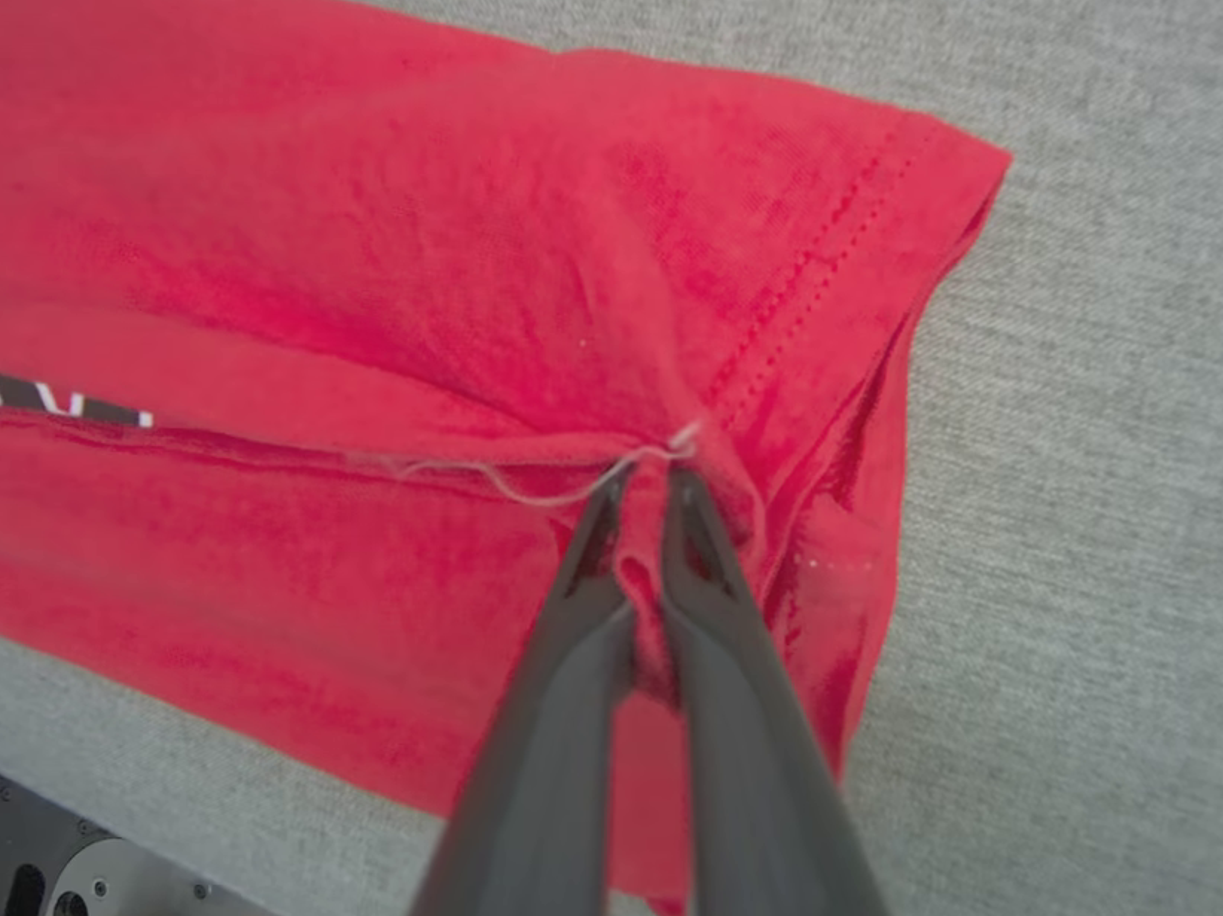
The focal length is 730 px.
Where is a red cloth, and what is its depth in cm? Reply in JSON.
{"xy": [387, 240], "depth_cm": 12.3}
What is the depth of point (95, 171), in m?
0.142
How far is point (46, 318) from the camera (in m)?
0.147
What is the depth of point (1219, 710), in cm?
11.4
